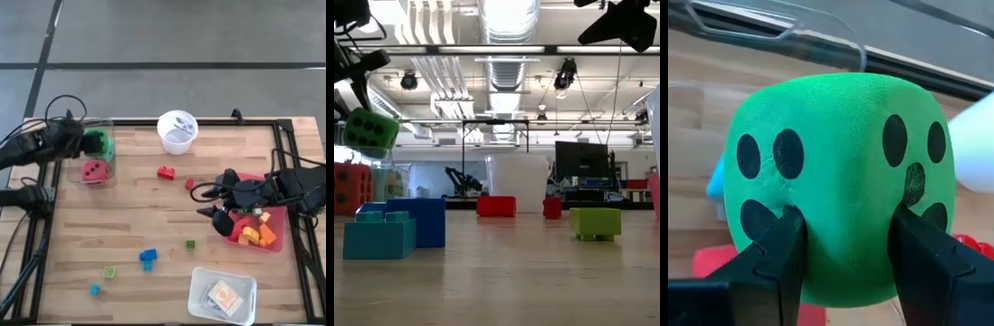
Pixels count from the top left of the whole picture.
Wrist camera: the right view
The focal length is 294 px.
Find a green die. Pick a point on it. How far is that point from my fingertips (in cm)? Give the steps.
Where the fingertips would meet: at (847, 217), depth ≈ 11.0 cm
Green die: at (836, 172), depth ≈ 8.6 cm
Forward = object depth - fingertip depth = 8.6 - 11.0 = -2.4 cm
Right of the fingertips ≈ -0.5 cm
Down from the fingertips ≈ -1.7 cm
Total distance = sqrt(forward^2 + right^2 + down^2) = sqrt((-2.4)^2 + (-0.5)^2 + (-1.7)^2) = 3.0 cm
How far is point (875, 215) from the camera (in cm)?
8.8
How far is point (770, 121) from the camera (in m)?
0.10
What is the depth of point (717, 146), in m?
0.27
